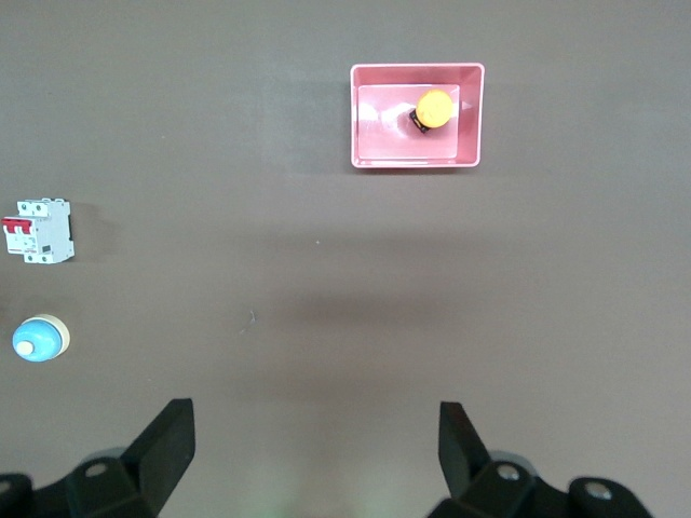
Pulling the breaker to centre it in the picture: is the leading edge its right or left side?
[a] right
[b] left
a
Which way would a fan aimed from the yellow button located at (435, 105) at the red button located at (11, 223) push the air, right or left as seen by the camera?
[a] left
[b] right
a
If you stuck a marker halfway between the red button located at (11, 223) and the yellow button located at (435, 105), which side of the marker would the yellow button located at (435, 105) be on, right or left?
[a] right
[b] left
a
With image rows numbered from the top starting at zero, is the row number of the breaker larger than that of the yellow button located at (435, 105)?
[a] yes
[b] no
a
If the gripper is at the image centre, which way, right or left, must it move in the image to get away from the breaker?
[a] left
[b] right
b
